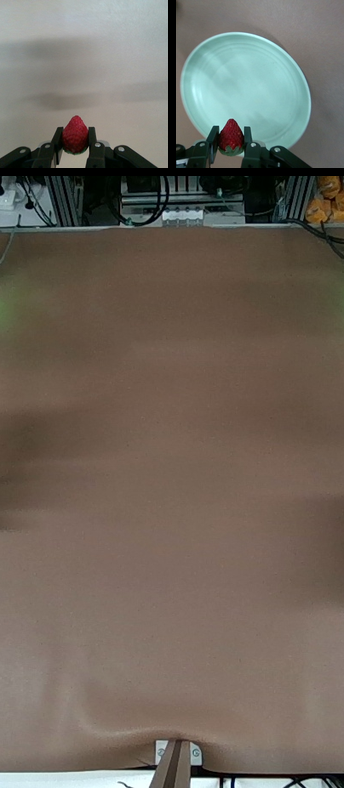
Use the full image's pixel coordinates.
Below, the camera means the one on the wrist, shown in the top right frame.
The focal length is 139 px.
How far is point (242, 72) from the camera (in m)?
0.210
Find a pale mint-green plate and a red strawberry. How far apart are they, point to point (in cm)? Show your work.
Pale mint-green plate: pixel (245, 82), depth ≈ 21.4 cm
Red strawberry: pixel (231, 136), depth ≈ 13.7 cm
Offset across the image ≈ 5.9 cm
Depth offset = 21.4 - 13.7 = 7.7 cm
Distance = sqrt(offset across the image^2 + depth offset^2) = sqrt(5.9^2 + 7.7^2) = 9.7 cm
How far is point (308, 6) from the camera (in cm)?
16.0
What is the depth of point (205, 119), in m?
0.254
